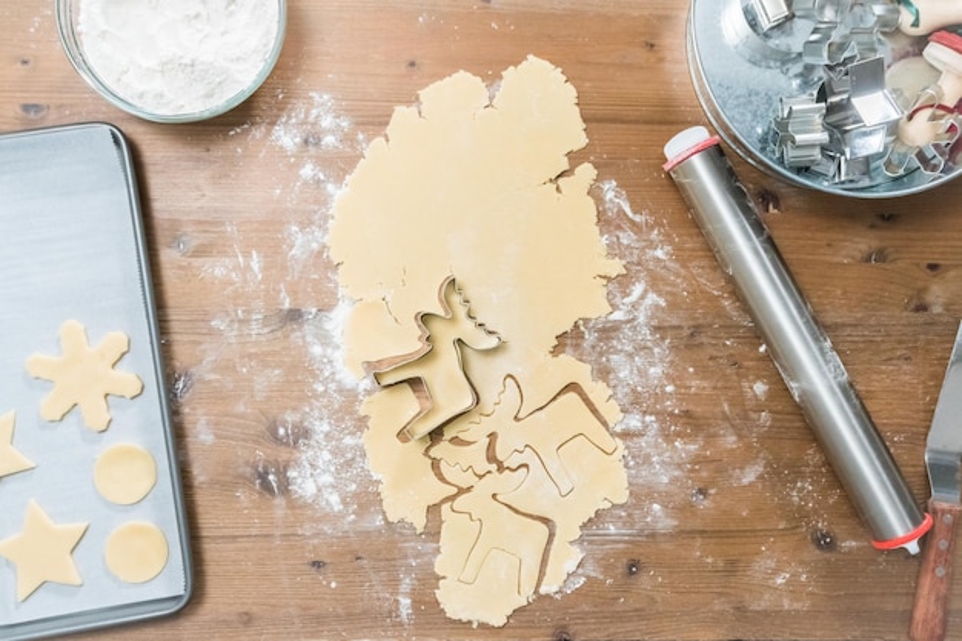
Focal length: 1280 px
1. What distance separates the star-shaped dough cutout at pixel <83, 375> from the point at <294, 357>? Answer in a sentence.
I get 7.2 inches.
2. How much is the distance from the point at <226, 26> to the dough scrap at pixel <521, 288>? Tell me briefly.
Around 13.6 inches.
3. Estimate how far from the lens the red ring on rolling pin at pixel <905, 537> is. Tell me briefly.
Around 44.1 inches.
4. The red ring on rolling pin at pixel <905, 537> from the round dough circle at pixel <125, 474>, distance? Tell me briefly.
Somewhere around 27.0 inches.
5. Estimate depth: the star-shaped dough cutout at pixel <83, 375>. Tell me briefly.
Looks like 44.4 inches.
